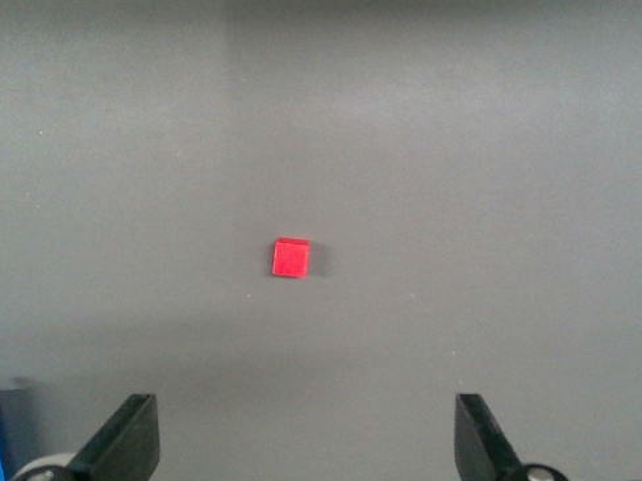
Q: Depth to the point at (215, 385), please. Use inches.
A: ~23.8 in
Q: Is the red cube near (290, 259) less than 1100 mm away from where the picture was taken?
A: yes
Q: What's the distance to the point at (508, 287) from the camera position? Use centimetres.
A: ~59.1 cm
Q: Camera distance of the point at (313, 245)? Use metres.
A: ~0.584 m
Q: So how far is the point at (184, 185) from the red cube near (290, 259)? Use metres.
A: ~0.146 m
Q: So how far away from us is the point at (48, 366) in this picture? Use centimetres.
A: ~60.1 cm
